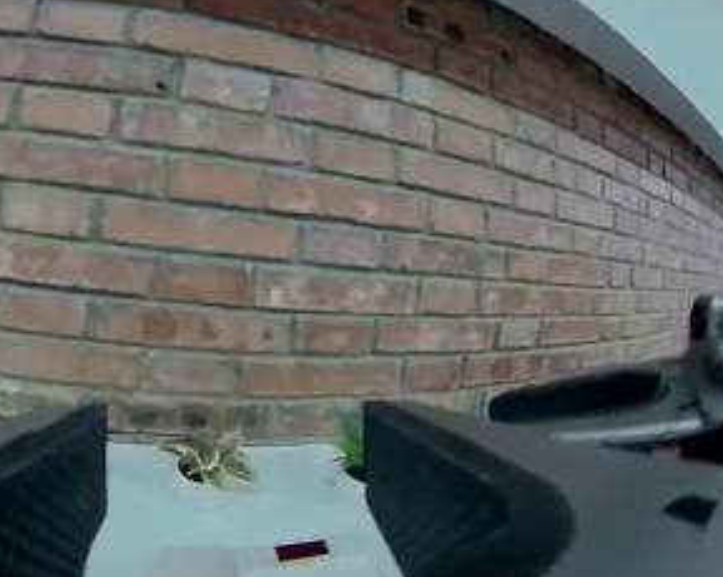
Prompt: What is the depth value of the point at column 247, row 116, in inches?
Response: 15.4 inches

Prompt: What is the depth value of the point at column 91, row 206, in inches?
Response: 12.7 inches

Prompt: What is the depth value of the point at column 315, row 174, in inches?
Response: 17.5 inches

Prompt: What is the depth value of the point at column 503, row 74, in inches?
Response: 22.8 inches

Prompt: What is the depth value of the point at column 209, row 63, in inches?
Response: 14.1 inches

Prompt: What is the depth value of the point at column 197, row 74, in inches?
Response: 13.9 inches

